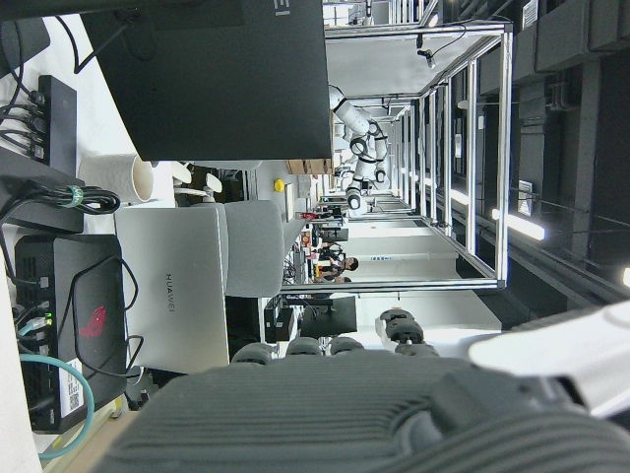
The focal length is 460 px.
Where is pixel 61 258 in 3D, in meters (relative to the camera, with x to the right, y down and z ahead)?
(-0.358, 0.026, 0.640)

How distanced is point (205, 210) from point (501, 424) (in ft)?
2.421

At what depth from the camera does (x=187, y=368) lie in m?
0.857

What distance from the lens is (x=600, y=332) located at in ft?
0.632

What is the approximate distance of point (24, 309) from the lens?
60.4cm

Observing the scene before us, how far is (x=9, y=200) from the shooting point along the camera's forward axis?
0.555m

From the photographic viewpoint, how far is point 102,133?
31.56 inches

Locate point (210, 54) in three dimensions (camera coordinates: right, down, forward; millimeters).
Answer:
(-145, -252, 621)

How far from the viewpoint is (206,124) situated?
702mm

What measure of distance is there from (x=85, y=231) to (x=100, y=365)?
21.5 cm

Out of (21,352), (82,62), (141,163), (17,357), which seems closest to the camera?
(17,357)

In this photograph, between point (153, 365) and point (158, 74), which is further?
point (153, 365)

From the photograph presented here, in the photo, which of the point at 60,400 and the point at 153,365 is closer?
the point at 60,400

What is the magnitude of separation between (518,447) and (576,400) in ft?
0.441

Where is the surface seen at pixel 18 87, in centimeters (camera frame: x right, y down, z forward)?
(-39.9, -20.4, 60.8)

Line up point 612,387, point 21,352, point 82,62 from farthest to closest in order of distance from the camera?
point 82,62, point 21,352, point 612,387

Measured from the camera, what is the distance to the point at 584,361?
7.71 inches

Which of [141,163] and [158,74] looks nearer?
[158,74]

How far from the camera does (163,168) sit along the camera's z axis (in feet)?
3.280

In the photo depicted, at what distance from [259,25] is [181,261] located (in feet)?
1.376

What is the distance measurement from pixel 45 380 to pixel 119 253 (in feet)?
0.777

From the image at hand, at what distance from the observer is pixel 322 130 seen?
2.276 ft

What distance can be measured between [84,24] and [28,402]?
511 mm
